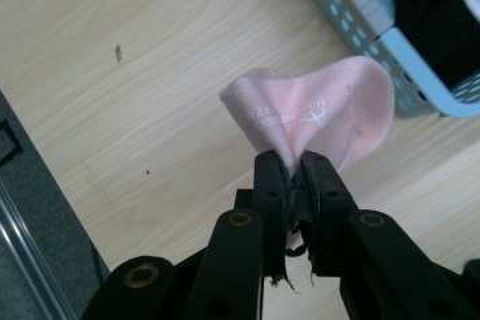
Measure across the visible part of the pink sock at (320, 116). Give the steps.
Real size ≈ 7.2 cm
Edges: (240, 127), (393, 107)
Size in the image = sqrt((393 - 240)^2 + (127 - 107)^2) = 154 px
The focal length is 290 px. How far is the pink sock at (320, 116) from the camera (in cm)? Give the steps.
Depth = focal length * real size / size in the image = 290 * 7.2 / 154 = 13.6 cm
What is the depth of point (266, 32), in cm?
24.9
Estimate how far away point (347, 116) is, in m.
0.139
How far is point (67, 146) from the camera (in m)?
0.261
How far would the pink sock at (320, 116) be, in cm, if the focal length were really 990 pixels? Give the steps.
Depth = focal length * real size / size in the image = 990 * 7.2 / 154 = 46.3 cm
